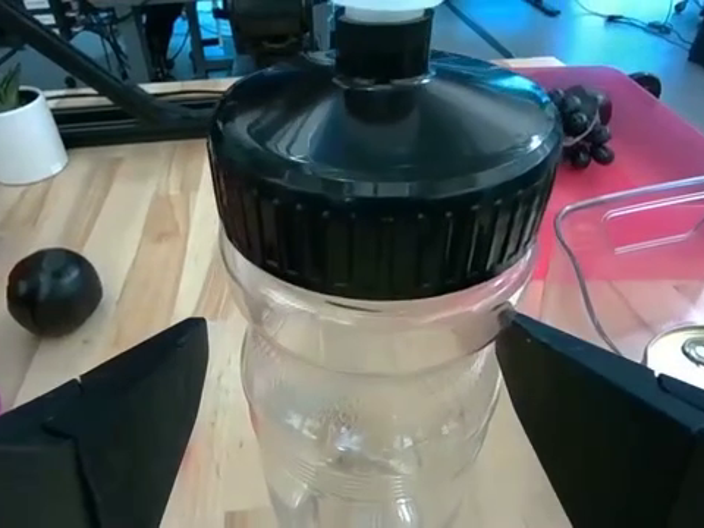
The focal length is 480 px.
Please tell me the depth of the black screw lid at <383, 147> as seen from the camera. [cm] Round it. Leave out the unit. 8
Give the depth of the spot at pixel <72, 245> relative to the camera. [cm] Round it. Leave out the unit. 38
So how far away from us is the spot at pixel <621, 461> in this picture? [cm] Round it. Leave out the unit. 7
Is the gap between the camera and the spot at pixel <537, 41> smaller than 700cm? yep
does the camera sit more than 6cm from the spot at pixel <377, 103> yep
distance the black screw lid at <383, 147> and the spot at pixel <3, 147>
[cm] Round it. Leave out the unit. 49
